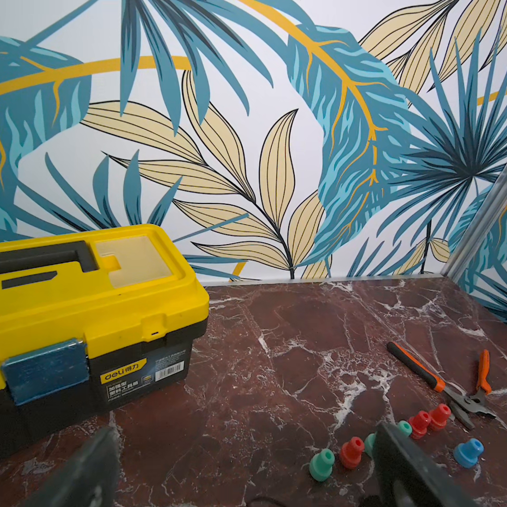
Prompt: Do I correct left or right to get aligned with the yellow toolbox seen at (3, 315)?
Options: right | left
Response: left

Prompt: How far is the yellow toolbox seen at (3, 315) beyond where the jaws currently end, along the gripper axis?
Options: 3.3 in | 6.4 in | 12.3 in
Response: 6.4 in

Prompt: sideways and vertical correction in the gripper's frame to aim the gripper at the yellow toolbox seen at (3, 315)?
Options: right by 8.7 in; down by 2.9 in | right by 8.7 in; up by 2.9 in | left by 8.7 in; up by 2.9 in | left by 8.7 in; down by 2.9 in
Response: left by 8.7 in; down by 2.9 in

